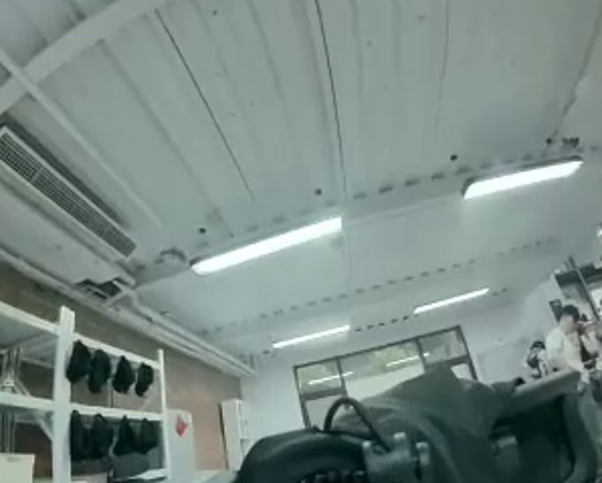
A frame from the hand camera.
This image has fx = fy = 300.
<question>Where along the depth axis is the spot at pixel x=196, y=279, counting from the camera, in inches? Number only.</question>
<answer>126.2</answer>
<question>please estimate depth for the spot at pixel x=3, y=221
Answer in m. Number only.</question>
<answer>1.439</answer>
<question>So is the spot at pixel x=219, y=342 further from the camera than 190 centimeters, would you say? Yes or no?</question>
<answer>Yes.</answer>
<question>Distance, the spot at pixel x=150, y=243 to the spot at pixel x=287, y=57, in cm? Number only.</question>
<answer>186.4</answer>
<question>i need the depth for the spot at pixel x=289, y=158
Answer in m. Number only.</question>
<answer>2.264</answer>
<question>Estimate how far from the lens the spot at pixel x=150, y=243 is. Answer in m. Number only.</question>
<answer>2.562</answer>
